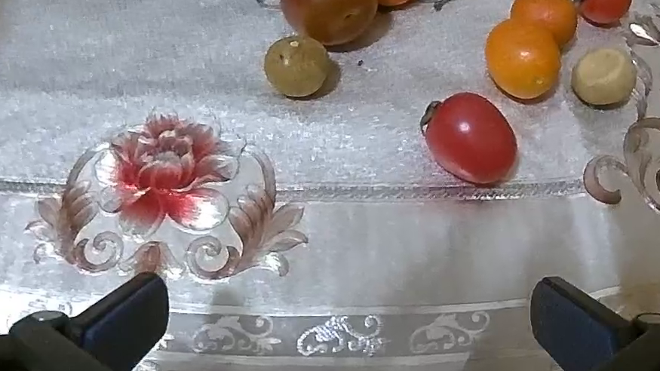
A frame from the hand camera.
Operator: If the photo were rotated 360 degrees, which side would the cherry tomato at (468,134) end up on, left or right?
Robot: right
Operator: Counting objects from the left edge of the photo, would the small tan-brown round fruit at (297,63) be counted before the cherry tomato at (468,134)?
Robot: yes
Operator: Suppose the image is mirrored top-to-bottom; is the cherry tomato at (468,134) then positioned lower in it than the small tan-brown round fruit at (297,63)?
Robot: no
